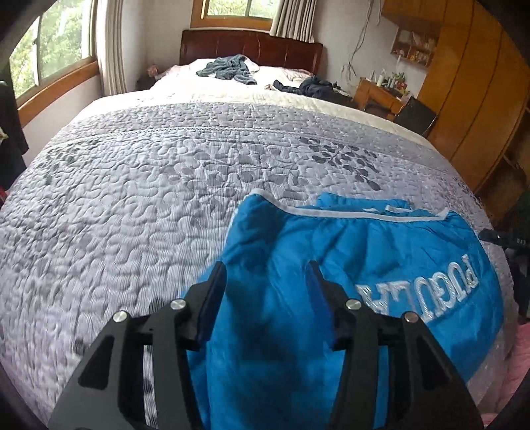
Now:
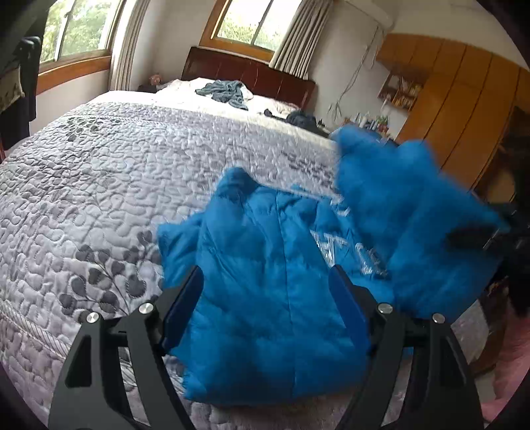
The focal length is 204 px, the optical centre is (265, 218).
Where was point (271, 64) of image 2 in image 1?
[272, 33]
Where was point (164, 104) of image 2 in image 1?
[151, 102]
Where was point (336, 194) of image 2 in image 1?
[376, 192]
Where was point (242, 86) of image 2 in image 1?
[246, 59]
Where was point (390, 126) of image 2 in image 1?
[408, 83]
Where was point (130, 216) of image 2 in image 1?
[113, 293]
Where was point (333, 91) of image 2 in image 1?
[343, 51]
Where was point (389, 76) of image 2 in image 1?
[398, 31]
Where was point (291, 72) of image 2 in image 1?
[295, 37]
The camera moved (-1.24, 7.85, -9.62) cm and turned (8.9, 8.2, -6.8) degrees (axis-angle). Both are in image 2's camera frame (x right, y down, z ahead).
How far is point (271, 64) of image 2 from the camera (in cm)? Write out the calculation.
In image 1: (272, 33)
Lens distortion: too large to triangulate
Estimated depth ≈ 213.5 cm
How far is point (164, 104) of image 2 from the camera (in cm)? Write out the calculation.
In image 1: (151, 102)
Lens distortion: too large to triangulate
Estimated depth ≈ 52.8 cm
